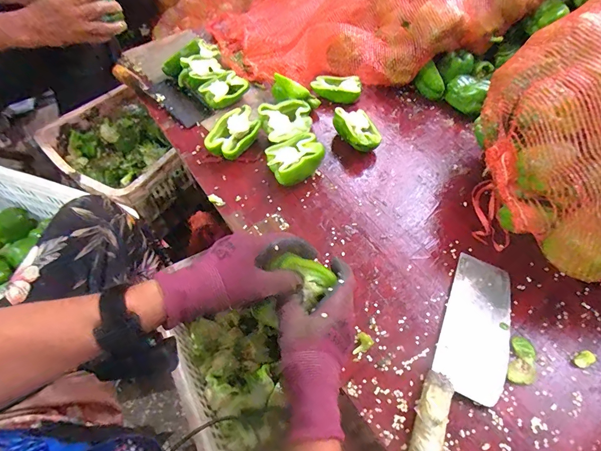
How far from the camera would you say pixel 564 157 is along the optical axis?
1.350ft

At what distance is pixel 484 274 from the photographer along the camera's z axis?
0.515m

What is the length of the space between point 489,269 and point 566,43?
0.329m

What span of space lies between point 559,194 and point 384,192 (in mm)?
261

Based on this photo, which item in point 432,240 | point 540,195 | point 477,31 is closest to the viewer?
point 540,195

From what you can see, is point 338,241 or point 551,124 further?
point 338,241

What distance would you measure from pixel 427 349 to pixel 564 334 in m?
0.200

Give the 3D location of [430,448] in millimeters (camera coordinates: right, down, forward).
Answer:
(142, 242, 370)

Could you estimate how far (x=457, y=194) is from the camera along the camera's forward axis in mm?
606

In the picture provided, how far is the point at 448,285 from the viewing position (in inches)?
19.75

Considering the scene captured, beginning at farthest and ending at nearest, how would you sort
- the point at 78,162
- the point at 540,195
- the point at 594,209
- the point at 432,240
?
the point at 78,162, the point at 432,240, the point at 540,195, the point at 594,209

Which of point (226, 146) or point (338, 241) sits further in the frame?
point (226, 146)

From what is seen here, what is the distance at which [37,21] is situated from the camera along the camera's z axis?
818 millimetres

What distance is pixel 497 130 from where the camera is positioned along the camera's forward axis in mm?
511

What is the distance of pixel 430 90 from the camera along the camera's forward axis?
0.743 m

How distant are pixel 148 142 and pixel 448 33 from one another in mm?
851

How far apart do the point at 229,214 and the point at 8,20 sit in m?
0.701

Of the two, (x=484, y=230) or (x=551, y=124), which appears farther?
(x=484, y=230)

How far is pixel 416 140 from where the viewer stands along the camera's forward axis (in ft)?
2.295

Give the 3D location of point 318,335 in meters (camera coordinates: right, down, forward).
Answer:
(0.018, 0.103, 0.324)

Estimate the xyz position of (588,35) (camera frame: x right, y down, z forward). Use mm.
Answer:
(377, -248, 435)

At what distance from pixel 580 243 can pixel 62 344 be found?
56.5cm

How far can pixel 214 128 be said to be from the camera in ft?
2.228
